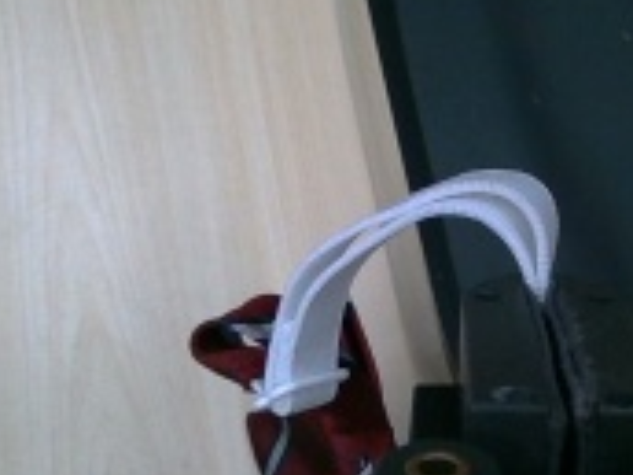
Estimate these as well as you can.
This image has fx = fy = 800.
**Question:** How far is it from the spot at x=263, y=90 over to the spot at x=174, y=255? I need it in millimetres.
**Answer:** 74

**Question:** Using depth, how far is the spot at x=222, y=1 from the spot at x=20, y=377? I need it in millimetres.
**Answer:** 165

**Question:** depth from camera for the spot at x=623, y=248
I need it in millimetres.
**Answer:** 295

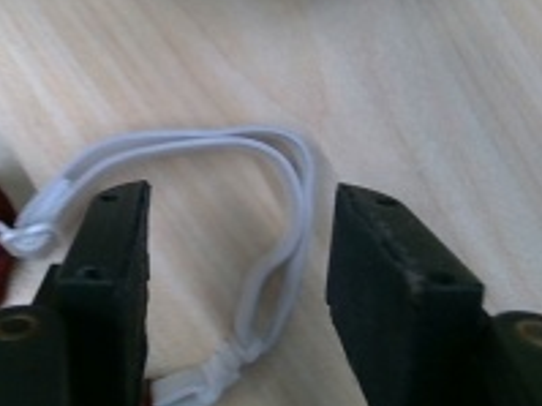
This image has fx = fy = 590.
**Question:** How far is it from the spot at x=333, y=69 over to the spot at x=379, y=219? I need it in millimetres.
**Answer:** 59

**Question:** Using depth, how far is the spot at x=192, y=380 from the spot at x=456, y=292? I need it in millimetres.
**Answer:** 78

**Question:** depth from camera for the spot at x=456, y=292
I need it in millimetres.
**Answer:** 72

